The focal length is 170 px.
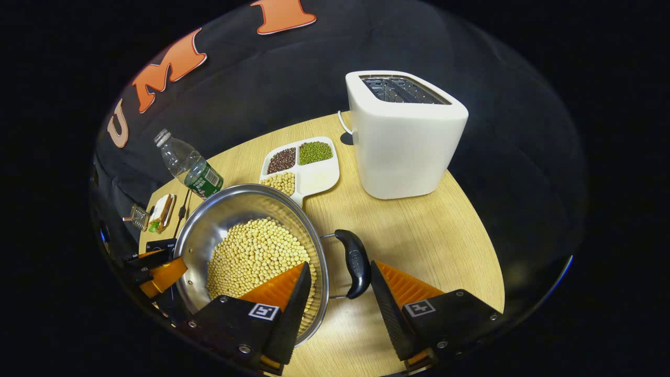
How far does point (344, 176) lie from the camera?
0.290m

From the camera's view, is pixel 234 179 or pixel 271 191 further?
pixel 234 179

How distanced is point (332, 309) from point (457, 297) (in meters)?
0.165

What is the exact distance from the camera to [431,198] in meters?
0.235

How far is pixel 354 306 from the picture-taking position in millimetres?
178

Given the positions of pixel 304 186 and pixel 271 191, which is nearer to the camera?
pixel 271 191

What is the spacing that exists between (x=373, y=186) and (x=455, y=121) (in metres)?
0.139

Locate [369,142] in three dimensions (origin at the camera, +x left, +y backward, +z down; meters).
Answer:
(-0.039, -0.159, -0.071)

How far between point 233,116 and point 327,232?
51.3 centimetres

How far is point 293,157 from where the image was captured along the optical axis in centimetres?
33.3

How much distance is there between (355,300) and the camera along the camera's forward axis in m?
0.182

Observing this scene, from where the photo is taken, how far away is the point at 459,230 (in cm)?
19.8

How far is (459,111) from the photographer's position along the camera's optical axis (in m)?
0.110

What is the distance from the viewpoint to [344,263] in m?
0.210

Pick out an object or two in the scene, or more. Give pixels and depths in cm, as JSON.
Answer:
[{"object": "divided tray", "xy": [306, 165], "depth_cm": 30.3}, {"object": "toaster", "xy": [405, 133], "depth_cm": 13.8}]

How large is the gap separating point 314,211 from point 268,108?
1.389 ft

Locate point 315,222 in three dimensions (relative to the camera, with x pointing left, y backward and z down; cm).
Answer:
(2.3, -25.4, 2.9)
